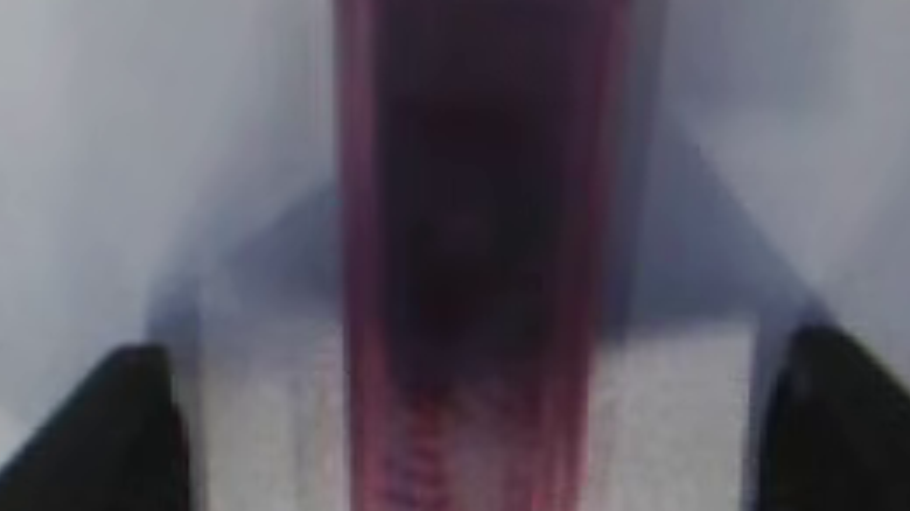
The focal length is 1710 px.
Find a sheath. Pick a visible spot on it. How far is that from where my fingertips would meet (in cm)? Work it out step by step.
Where the fingertips would meet: pixel (466, 389), depth ≈ 12.1 cm
Sheath: pixel (477, 309), depth ≈ 11.2 cm
Ahead = object depth - fingertip depth = 11.2 - 12.1 = -0.9 cm
Right of the fingertips ≈ 0.1 cm
Down from the fingertips ≈ -0.7 cm
Distance = sqrt(ahead^2 + right^2 + down^2) = sqrt((-0.9)^2 + 0.1^2 + (-0.7)^2) = 1.1 cm
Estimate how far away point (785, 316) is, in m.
0.116
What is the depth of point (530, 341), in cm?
11.2
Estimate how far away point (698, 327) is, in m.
0.117
